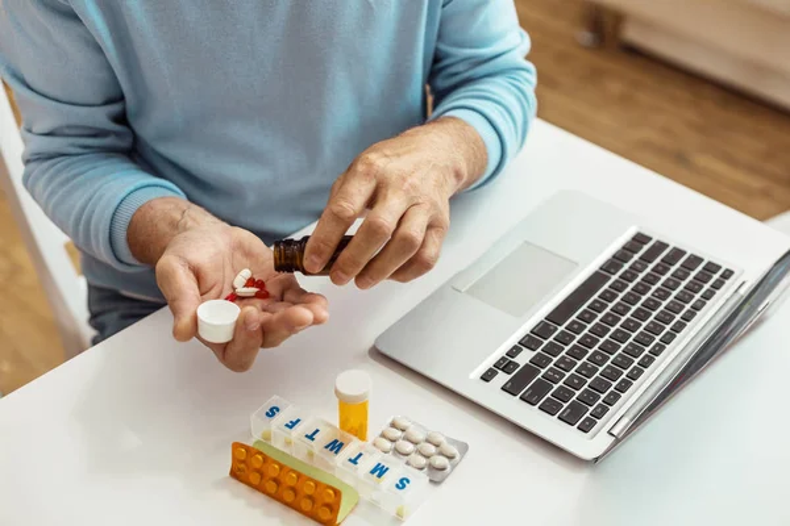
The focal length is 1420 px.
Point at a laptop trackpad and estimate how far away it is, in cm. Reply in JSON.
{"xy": [522, 279], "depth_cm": 136.5}
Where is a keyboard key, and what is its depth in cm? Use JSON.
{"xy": [578, 297], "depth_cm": 133.7}
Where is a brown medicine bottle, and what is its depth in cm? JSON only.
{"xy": [296, 255], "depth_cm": 125.1}
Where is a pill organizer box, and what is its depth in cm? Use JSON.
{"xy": [341, 456], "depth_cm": 115.7}
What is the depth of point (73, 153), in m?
1.43
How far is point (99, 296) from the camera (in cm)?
160.7
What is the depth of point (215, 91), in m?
1.44
